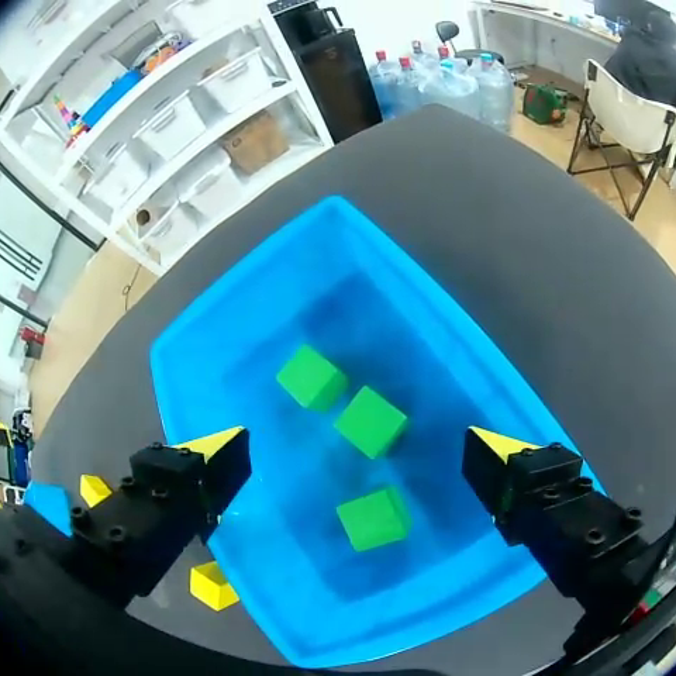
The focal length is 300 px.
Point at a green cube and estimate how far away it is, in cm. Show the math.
Pixel: (372, 423)
Endpoints: (354, 444), (387, 402)
Size in the image = √((387 - 354)² + (444 - 402)²) = 53 px
Actual size ≈ 2.9 cm
Distance = focal length × actual size / size in the image = 300 × 2.9 / 53 = 16.4 cm
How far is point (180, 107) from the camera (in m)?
0.75
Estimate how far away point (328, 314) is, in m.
0.22
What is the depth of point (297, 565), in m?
0.15
